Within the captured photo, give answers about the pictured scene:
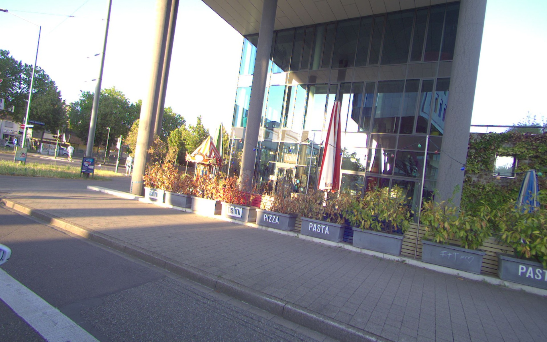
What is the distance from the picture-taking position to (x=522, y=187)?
15272mm

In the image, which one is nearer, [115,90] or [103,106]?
[103,106]

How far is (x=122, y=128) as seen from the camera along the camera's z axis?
66.0m

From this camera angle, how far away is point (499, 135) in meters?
16.1

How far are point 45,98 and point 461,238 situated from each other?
6261 centimetres

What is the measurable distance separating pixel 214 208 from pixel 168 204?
2.01 meters

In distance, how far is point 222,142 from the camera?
15.5m

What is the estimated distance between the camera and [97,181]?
16.5 meters

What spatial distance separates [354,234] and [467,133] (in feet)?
12.8

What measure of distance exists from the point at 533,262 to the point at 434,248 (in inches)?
57.3

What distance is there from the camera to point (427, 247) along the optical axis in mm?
5591

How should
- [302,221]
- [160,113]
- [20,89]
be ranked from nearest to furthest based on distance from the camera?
[302,221]
[160,113]
[20,89]

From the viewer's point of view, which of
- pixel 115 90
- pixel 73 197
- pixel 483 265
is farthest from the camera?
pixel 115 90

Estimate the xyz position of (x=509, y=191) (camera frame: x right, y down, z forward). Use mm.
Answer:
(13076, 693, 15662)

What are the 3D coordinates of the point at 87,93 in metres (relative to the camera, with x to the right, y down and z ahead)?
(-44.53, -19.61, 66.96)

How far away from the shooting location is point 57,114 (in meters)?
50.4

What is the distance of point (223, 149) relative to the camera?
15727 millimetres

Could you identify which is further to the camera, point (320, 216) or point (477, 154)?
point (477, 154)

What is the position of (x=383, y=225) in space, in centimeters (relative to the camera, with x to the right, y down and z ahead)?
(245, 103, 635)

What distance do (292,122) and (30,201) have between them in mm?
12760

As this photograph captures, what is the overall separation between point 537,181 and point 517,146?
4.01m

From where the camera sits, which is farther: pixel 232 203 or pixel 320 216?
pixel 232 203

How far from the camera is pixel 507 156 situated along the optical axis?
16.2 meters
